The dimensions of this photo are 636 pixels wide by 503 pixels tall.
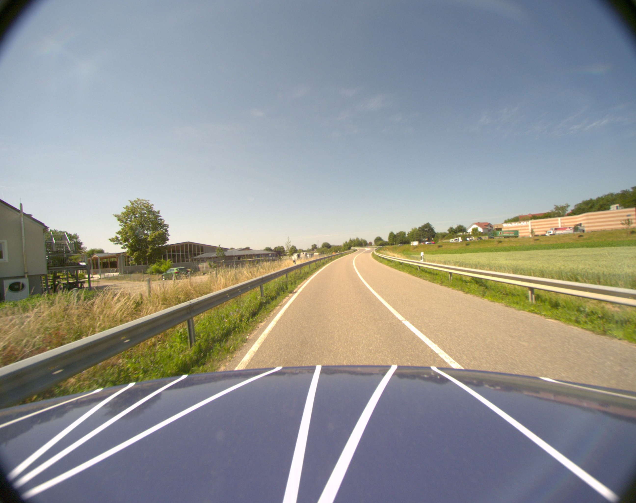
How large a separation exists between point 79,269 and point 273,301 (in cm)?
2435

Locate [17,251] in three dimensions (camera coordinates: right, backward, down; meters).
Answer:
(-23.36, -17.27, -0.23)

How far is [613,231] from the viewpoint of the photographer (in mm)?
68992

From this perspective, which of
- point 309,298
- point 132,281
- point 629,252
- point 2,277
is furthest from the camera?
point 132,281

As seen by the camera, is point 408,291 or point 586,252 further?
point 586,252

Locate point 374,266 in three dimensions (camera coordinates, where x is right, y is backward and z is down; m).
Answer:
(5.18, -21.11, 1.19)

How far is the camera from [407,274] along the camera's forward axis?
46.7 feet

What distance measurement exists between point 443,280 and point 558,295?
5.43 metres

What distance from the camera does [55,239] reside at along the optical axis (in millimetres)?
24210

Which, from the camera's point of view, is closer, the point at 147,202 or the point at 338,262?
the point at 338,262

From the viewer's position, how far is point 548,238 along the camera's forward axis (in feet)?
252

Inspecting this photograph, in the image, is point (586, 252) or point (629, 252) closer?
point (629, 252)

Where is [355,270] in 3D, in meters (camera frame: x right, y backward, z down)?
(2.87, -17.64, 1.32)

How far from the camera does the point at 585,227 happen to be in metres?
76.0

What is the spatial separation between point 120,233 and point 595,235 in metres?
127

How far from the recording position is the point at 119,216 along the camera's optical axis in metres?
41.8

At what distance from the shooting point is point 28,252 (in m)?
17.7

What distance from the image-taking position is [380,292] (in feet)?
28.5

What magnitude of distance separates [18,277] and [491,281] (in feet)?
101

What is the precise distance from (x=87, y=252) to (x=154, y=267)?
60.3 feet

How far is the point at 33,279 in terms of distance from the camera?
1804 centimetres

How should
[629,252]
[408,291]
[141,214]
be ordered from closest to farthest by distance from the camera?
[408,291] < [629,252] < [141,214]

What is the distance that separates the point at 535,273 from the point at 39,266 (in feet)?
121
